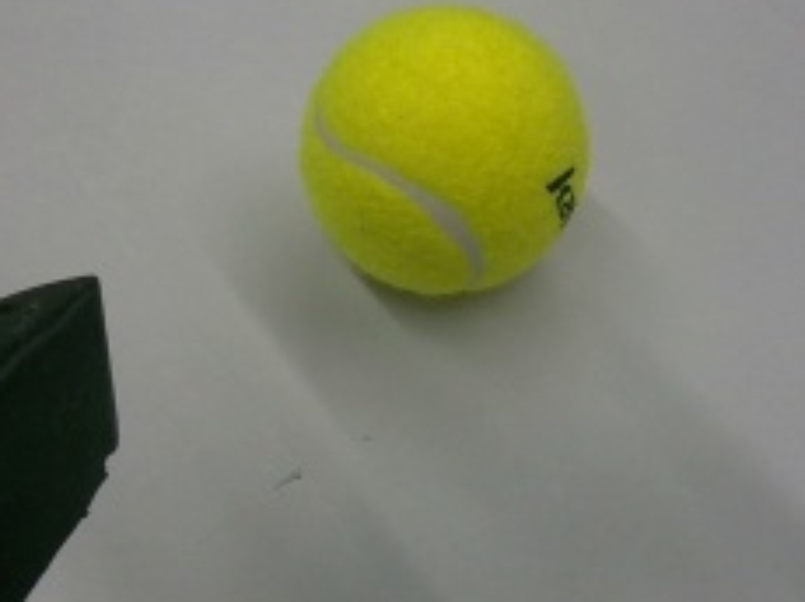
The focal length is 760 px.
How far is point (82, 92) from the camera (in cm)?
22.8
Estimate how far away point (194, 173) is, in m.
0.213
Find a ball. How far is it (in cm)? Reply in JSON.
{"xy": [446, 159], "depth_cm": 14.7}
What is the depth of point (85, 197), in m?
0.205
